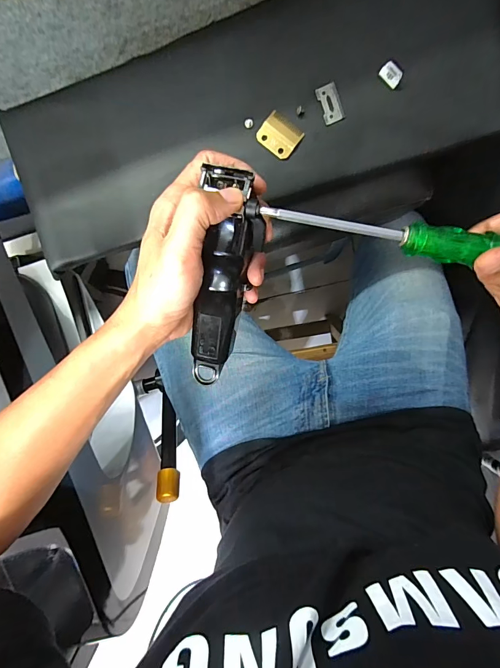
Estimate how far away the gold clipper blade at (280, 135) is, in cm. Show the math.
Opposite edges: (262, 123), (295, 149)
Actual span ≈ 4.9 cm
Span in pixels = √((295 − 262)² + (149 − 123)²) = 42 px
Focal length ≈ 350 px
Depth = focal length × actual span ÷ span in pixels = 350 × 4.9 ÷ 42 = 40.8 cm
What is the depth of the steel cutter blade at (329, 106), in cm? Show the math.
Opposite edges: (323, 85), (336, 123)
Actual span ≈ 4.5 cm
Span in pixels = √((336 − 323)² + (123 − 85)²) = 40 px
Depth = focal length × actual span ÷ span in pixels = 350 × 4.5 ÷ 40 = 39.4 cm
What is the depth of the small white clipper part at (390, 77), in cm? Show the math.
Opposite edges: (381, 66), (399, 84)
Actual span ≈ 2.8 cm
Span in pixels = √((399 − 381)² + (84 − 66)²) = 25 px
Depth = focal length × actual span ÷ span in pixels = 350 × 2.8 ÷ 25 = 39.2 cm
